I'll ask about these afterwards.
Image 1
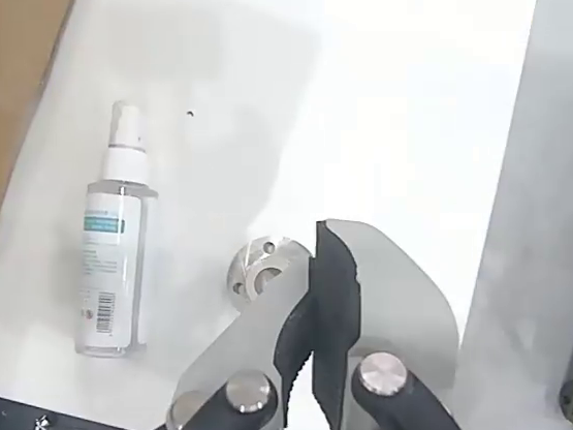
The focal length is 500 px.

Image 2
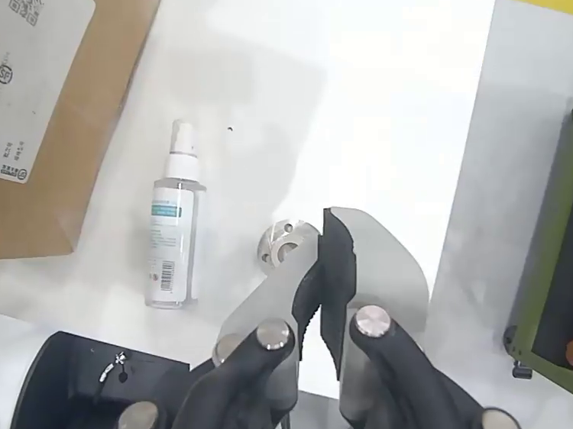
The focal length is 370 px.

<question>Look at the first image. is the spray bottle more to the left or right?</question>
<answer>left</answer>
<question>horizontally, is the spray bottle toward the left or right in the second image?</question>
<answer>left</answer>
